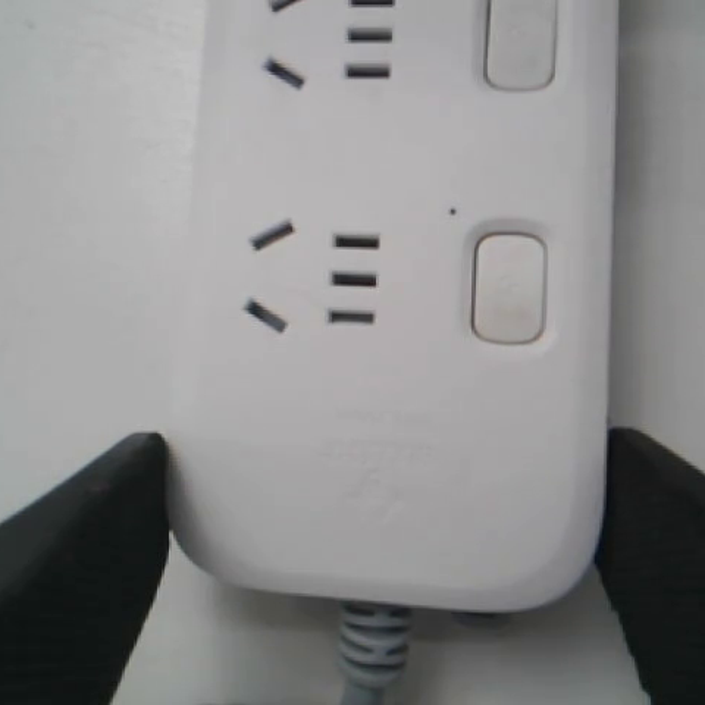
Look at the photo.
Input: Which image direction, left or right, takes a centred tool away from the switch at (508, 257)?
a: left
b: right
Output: a: left
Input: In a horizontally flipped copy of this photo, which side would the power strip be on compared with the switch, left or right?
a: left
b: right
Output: b: right
